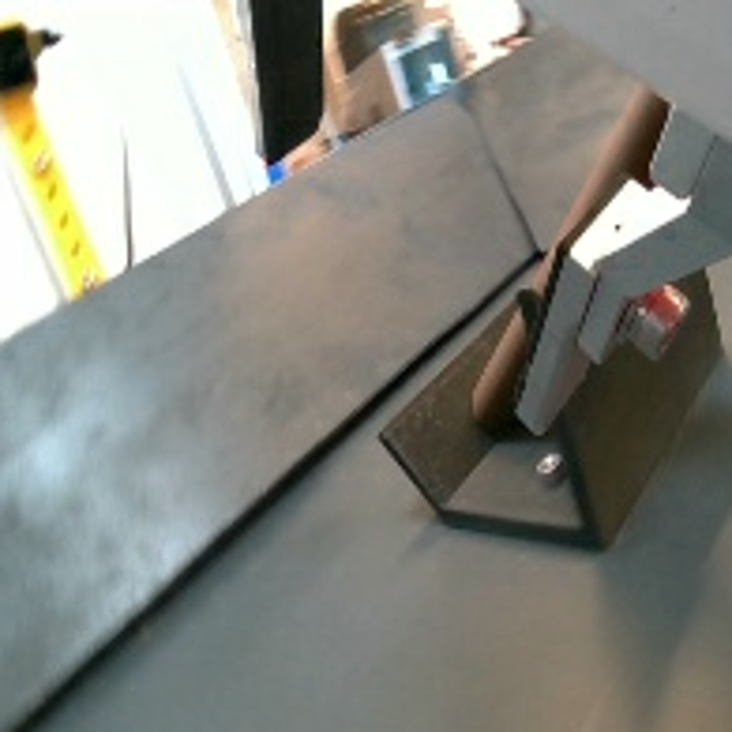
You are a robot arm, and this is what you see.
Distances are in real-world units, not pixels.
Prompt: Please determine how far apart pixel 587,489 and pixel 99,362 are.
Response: 34.0cm

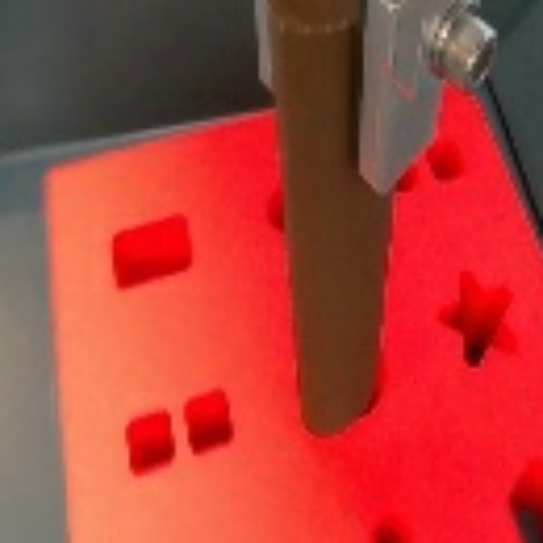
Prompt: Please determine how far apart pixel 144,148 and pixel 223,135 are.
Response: 4.1cm

